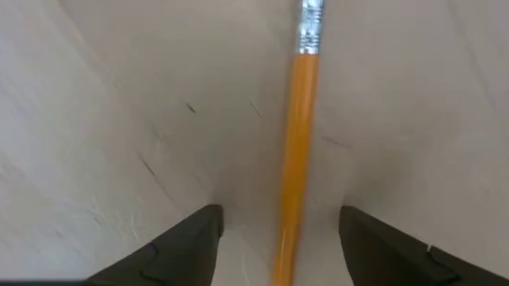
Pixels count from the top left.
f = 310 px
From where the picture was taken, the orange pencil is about 91 mm away.
